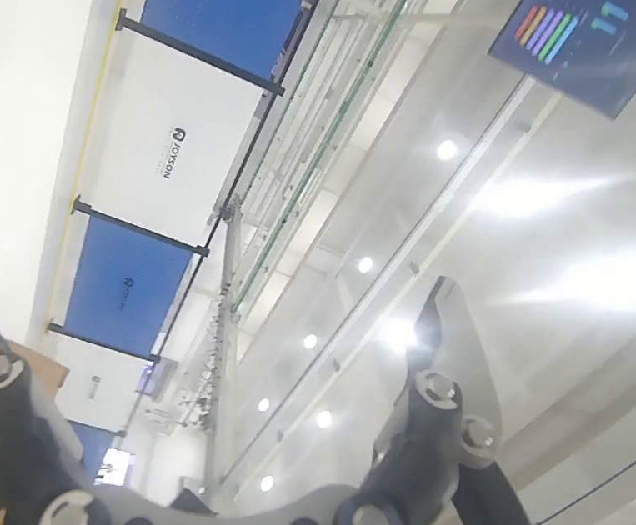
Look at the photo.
How much distance separates the camera from the point at (404, 148) (feet)? Digits only.
16.3

How far is the point at (97, 377) from me, looking through this camera (feet)? Digits only.
13.3

I'm trying to figure out if the point at (575, 57) or the point at (434, 166) is closer to the camera. Which?
point at (575, 57)

I'd like the distance from the camera to the point at (93, 110). Answer in feet. Digits only.
9.0

Along the viewing direction, how far away is the point at (5, 202) (feet)? Digits only.
1.1

Depth reading at the point at (112, 402) (feet)? Digits only.
14.1

